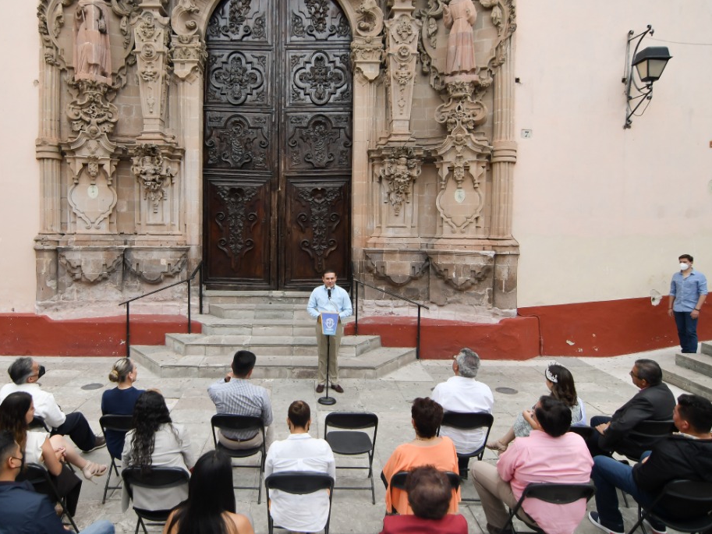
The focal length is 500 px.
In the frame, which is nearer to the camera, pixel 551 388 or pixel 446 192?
pixel 551 388

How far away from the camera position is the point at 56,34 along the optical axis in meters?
7.76

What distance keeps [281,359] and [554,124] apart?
589cm

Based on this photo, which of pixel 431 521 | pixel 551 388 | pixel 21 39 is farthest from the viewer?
pixel 21 39

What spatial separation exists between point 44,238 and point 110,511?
571cm

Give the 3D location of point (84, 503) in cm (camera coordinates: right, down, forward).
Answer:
(-217, 189, 384)

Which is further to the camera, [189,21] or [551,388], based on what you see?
[189,21]

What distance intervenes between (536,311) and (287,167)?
502cm

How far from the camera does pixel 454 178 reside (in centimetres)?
875

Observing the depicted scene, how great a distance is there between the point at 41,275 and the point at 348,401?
5583 mm

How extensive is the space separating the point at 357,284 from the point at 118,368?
16.9 feet

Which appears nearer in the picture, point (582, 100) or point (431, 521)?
point (431, 521)

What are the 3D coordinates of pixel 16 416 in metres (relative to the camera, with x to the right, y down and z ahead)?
(-2.17, 0.96, 3.02)

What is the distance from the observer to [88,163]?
320 inches

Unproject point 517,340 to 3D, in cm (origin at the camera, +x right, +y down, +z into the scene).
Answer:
(253, 115, 831)

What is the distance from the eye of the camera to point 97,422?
528 centimetres

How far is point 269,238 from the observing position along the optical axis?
930 centimetres

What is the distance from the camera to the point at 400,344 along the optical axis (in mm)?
8128

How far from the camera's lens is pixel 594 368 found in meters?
8.10

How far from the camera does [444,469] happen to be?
3.18m

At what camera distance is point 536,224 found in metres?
8.60

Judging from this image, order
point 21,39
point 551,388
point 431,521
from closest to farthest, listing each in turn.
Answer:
1. point 431,521
2. point 551,388
3. point 21,39

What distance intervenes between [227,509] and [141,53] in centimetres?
830
